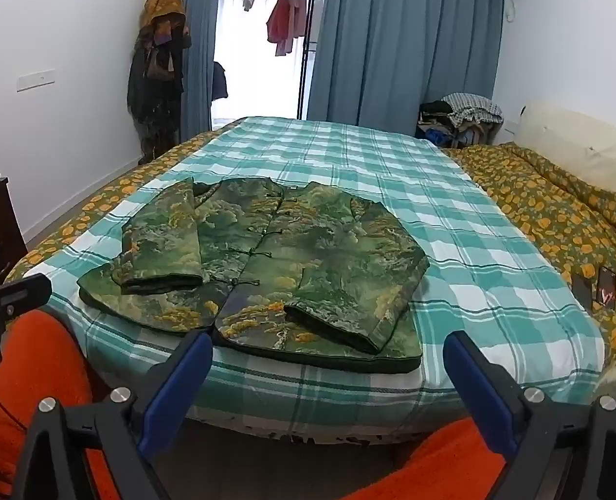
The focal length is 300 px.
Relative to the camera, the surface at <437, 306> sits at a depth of 0.494 meters.
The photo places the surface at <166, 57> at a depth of 1.963 meters.
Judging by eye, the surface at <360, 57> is 2.258 meters from the camera.
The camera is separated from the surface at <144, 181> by 0.879 meters.
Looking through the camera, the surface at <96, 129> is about 1.891 meters away.
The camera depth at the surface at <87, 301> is 0.398 meters.
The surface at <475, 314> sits 0.486 meters from the camera.
